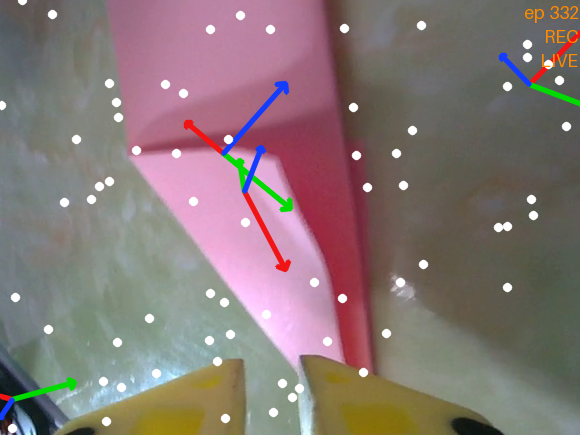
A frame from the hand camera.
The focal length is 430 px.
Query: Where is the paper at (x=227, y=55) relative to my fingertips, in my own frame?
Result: Looks like 1.2 centimeters to the left, 6.0 centimeters up and 6.5 centimeters forward.
